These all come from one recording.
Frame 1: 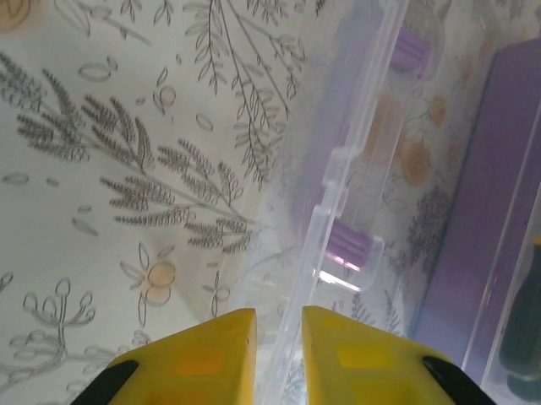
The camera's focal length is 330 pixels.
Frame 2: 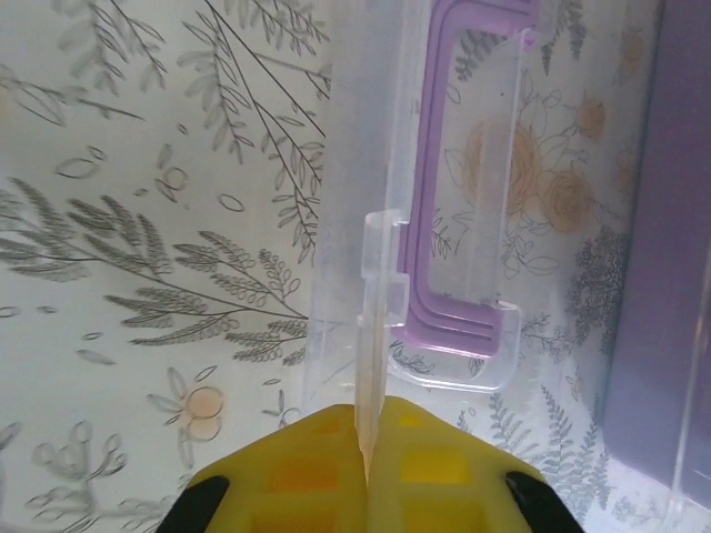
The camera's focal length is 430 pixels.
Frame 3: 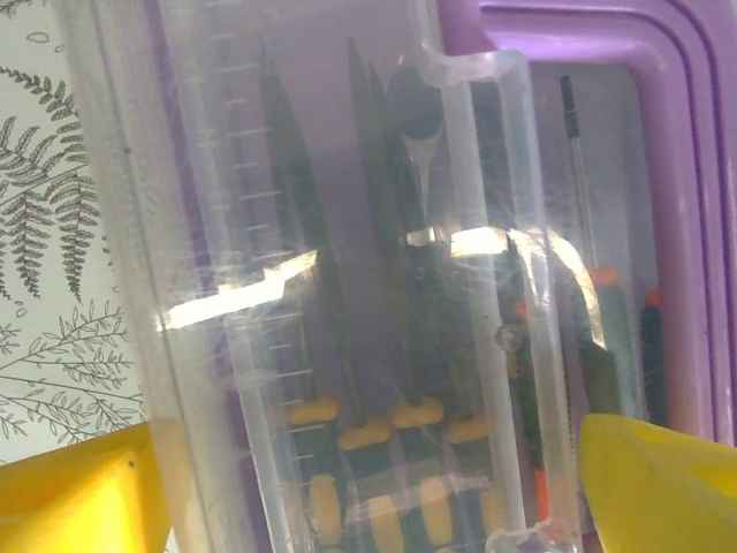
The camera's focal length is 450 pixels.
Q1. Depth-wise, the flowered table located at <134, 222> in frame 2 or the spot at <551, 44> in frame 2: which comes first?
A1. The flowered table located at <134, 222> in frame 2.

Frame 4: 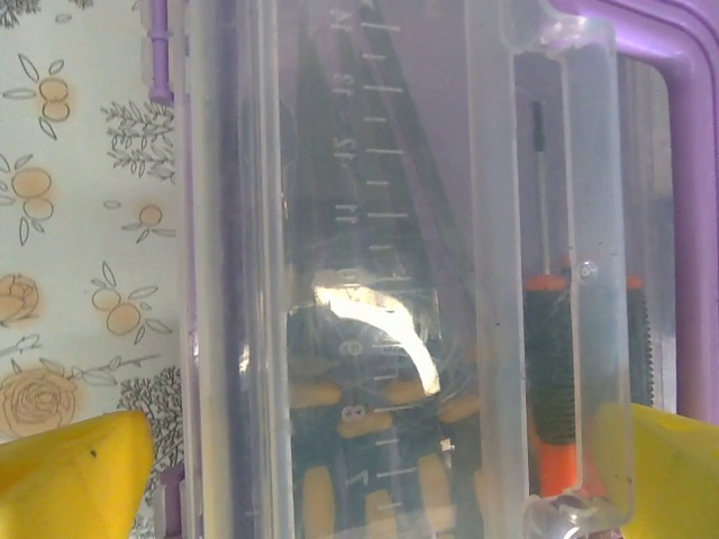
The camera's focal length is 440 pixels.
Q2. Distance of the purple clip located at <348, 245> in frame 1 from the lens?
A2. Approximately 18.5 cm.

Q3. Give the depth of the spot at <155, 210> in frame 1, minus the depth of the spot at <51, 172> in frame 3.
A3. -6.8 cm.

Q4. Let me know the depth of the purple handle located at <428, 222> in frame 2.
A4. Approximately 16.1 cm.

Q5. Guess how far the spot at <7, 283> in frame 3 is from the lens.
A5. Approximately 19.5 cm.

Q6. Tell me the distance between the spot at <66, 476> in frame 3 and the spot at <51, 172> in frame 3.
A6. Approximately 16.7 cm.

